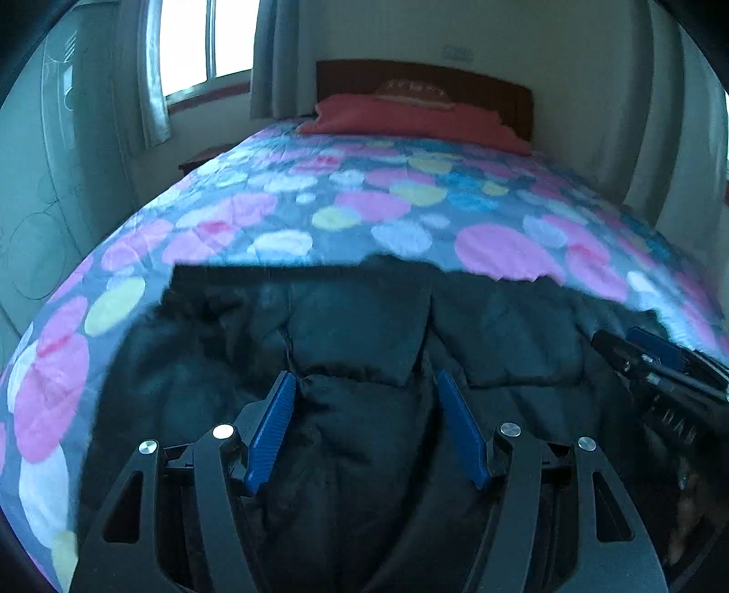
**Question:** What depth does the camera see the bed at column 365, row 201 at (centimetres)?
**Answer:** The depth is 42.0 centimetres.

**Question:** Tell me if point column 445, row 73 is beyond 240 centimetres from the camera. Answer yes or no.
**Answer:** no

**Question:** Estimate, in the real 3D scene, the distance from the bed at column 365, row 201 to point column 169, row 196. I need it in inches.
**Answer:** 18.0 inches

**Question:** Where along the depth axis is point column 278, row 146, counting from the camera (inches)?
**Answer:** Point column 278, row 146 sits about 30.7 inches away.

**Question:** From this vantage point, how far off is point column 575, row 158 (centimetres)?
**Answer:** It's about 85.3 centimetres away.

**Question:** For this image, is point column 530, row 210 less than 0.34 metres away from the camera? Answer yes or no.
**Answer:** no

